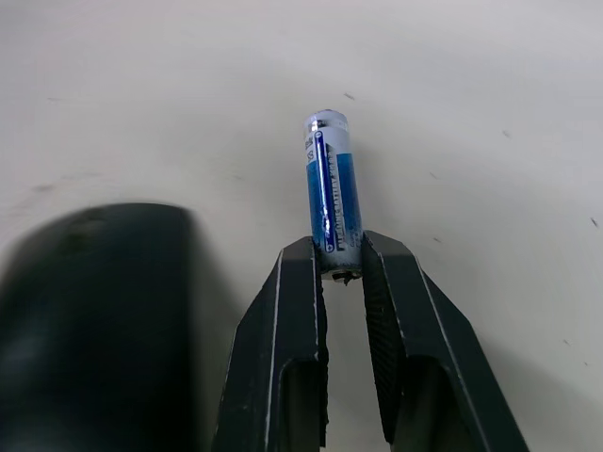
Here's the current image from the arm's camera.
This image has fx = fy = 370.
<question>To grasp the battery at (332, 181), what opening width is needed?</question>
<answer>0.5 inches.</answer>
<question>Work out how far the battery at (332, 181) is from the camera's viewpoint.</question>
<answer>4.0 inches.</answer>
